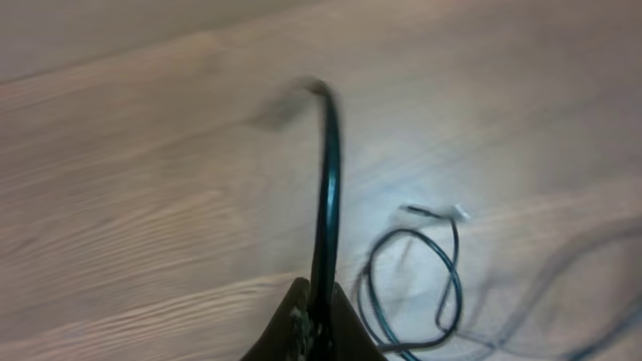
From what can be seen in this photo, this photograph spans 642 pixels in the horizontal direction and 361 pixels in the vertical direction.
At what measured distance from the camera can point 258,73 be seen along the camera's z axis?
1.536 feet

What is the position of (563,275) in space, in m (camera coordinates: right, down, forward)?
(0.277, 0.108, 0.370)

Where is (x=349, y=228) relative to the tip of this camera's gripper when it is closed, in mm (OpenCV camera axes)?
(35, 24, 306)

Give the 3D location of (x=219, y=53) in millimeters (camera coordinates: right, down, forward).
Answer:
(-153, -190, 483)

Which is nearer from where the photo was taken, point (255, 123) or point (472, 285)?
point (472, 285)

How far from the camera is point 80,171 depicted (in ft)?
1.474

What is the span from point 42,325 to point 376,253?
16.56 inches

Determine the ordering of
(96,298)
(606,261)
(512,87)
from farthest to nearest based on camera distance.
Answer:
(512,87) > (96,298) > (606,261)

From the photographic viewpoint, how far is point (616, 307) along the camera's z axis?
358mm

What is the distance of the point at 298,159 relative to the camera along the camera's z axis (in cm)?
43.0

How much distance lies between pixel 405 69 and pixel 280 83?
0.177m

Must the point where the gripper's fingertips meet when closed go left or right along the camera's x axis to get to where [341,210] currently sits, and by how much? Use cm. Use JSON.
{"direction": "right", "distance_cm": 2.5}

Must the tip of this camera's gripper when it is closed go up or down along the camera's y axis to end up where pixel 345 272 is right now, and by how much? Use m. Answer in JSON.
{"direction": "down", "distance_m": 0.075}

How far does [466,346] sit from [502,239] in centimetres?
12.9

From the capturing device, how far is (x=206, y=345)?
37.9 cm

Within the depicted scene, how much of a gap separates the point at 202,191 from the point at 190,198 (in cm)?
1.8

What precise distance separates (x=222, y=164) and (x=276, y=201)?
0.297ft

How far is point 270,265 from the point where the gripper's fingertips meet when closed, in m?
0.316

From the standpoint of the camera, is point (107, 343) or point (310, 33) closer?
point (107, 343)

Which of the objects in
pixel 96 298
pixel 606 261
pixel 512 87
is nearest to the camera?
pixel 606 261

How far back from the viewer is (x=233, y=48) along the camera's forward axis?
0.483 m

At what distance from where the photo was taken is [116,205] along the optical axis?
1.419 feet

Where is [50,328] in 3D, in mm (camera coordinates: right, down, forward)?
(-334, 181, 397)

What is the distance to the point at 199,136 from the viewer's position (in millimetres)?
449

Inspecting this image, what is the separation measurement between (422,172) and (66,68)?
1.811ft

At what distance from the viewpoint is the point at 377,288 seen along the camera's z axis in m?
0.382
